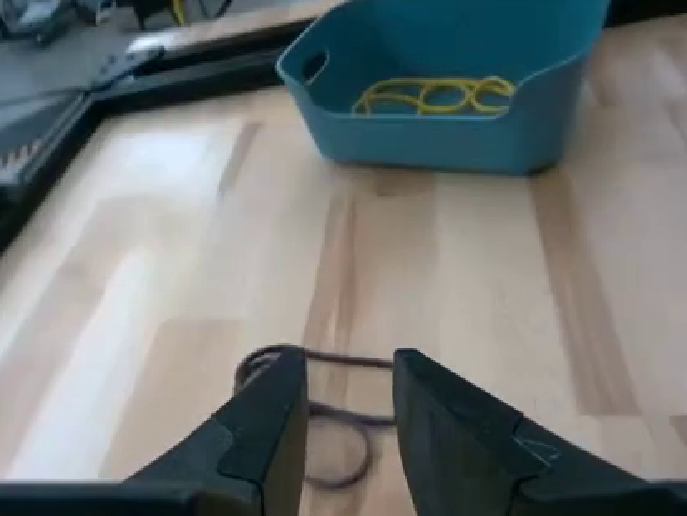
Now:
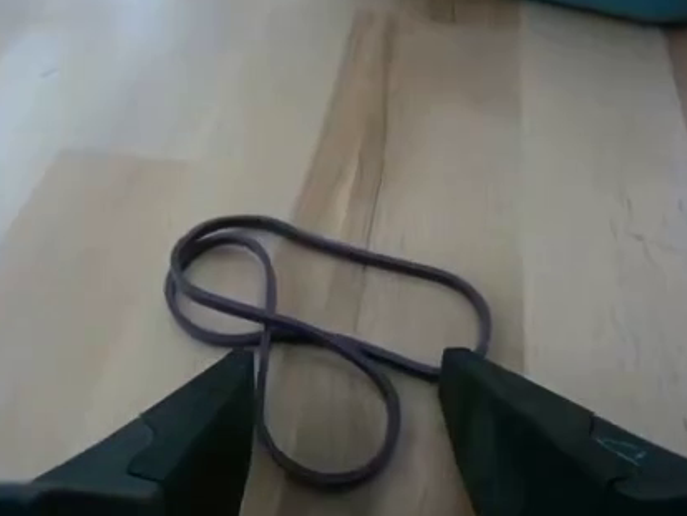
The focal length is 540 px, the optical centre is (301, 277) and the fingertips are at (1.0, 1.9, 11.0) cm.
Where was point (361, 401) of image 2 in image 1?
[349, 443]
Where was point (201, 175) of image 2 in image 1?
[249, 326]
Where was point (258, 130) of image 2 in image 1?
[277, 291]
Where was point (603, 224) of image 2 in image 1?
[487, 314]
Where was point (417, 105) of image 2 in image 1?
[373, 256]
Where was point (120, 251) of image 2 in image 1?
[205, 379]
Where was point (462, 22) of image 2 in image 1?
[398, 194]
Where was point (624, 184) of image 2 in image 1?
[501, 286]
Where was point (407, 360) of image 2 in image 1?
[375, 417]
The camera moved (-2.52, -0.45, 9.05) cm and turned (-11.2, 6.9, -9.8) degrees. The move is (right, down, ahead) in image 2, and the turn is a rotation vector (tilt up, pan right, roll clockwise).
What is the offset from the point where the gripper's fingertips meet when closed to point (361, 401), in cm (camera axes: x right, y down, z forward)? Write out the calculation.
Match in image 1: (349, 443)
Lens distortion: small
Without the rotation = (349, 443) rotated by (11.2, -6.9, 9.8) degrees = (264, 333)
Parallax in x = 264 − 361 = -97 px
Pixels from centre = 264 − 301 = -37 px
Depth = (focal length × move right − pixels from centre × move ahead) ÷ parallax = (540 × (-2.52) − (-37) × 9.05) ÷ (-97) = (-1360.8 − (-334.85)) ÷ (-97) = -1025.95 ÷ (-97) = 10.6 cm
Right of the camera = (x − centre x) × depth ÷ focal length = (361 − 301) × 10.6 ÷ 540 = 1.2 cm
Down from the camera = (y − centre y) × depth ÷ focal length = (401 − 277) × 10.6 ÷ 540 = 2.4 cm
From the fingertips = (right, down, depth) − fingertips = (1.2, 2.4, 10.6) − (1.0, 1.9, 11.0) = (0.2, 0.5, -0.4) cm
Between the fingers? yes
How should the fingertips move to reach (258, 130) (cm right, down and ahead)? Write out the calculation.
Match in image 1: (277, 291)
Lens distortion: small
Without the rotation = (277, 291) rotated by (11.2, -6.9, 9.8) degrees = (218, 174)
Parallax in y = 174 − 130 = 44 px
Pixels from centre = 174 − 277 = -103 px
Depth = (focal length × move down − pixels from centre × move ahead) ÷ parallax = (540 × (-0.45) − (-103) × 9.05) ÷ 44 = (-243 − (-932.15)) ÷ 44 = 689.15 ÷ 44 = 15.7 cm
Right of the camera = (x − centre x) × depth ÷ focal length = (258 − 301) × 15.7 ÷ 540 = -1.3 cm
Down from the camera = (y − centre y) × depth ÷ focal length = (130 − 277) × 15.7 ÷ 540 = -4.3 cm
From the fingertips = (right, down, depth) − fingertips = (-1.3, -4.3, 15.7) − (1.0, 1.9, 11.0) = (-2.3, -6.2, 4.7) cm
Between the fingers? no
